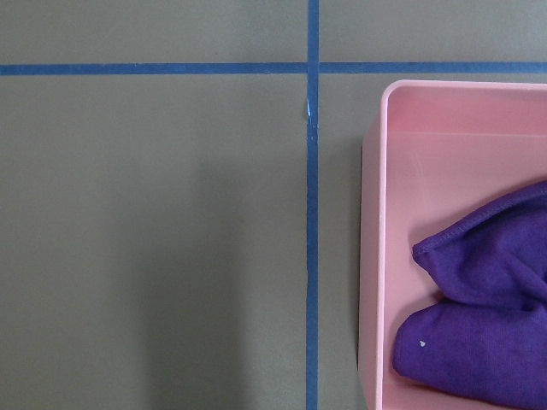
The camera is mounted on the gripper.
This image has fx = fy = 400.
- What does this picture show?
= A bin with a crumpled cloth inside sits at the right on a plain grey surface marked with crossing lines of blue tape.
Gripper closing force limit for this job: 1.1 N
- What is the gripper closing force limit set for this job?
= The gripper closing force limit is 1.1 N.
- Order point (420, 42) and the pink tray near (371, 256) by distance to the camera: which is closest?
= pink tray near (371, 256)
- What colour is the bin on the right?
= The bin is pink.
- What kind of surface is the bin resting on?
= A flat grey surface with tape lines
